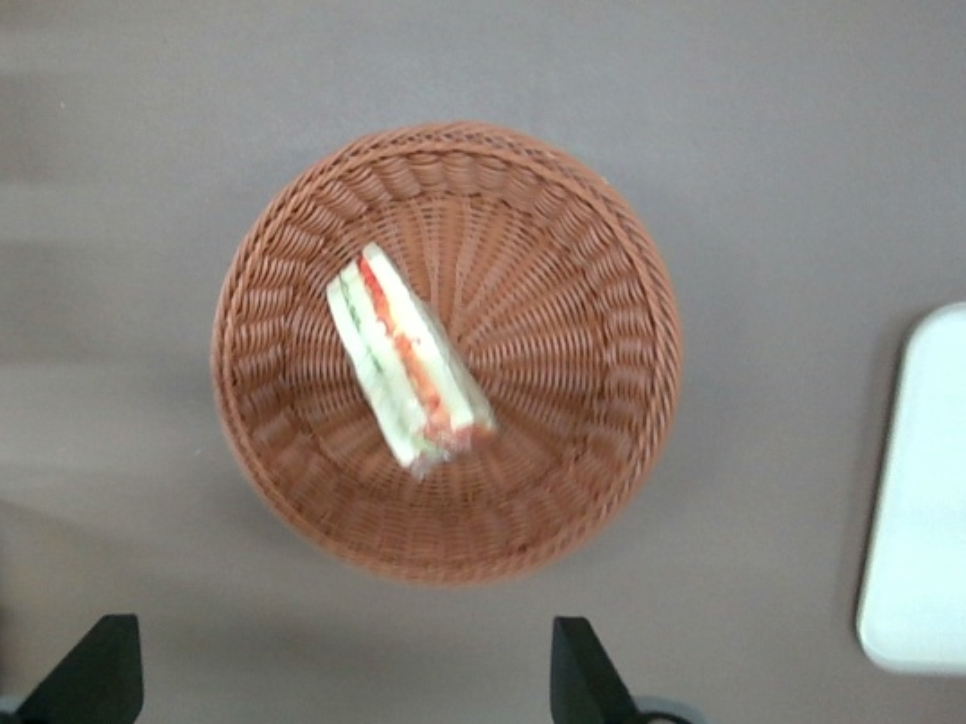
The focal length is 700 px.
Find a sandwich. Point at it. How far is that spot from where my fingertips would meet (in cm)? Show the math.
Where the fingertips would meet: pixel (351, 626), depth ≈ 16.3 cm
Sandwich: pixel (404, 358), depth ≈ 39.5 cm
Forward = object depth - fingertip depth = 39.5 - 16.3 = 23.2 cm
Right of the fingertips ≈ 1.3 cm
Down from the fingertips ≈ -7.7 cm
Distance = √(forward² + right² + down²) = √(23.2² + 1.3² + (-7.7)²) = 24.5 cm
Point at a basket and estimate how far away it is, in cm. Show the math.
Location: (577, 320)
Edges: (253, 483), (640, 225)
Span in the image = √((640 - 253)² + (483 - 225)²) = 465 px
Physical span ≈ 29.2 cm
Distance = focal length × physical span / span in the image = 700 × 29.2 / 465 = 44.0 cm
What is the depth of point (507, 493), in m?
0.49
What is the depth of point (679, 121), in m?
0.45
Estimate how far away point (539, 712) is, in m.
0.55
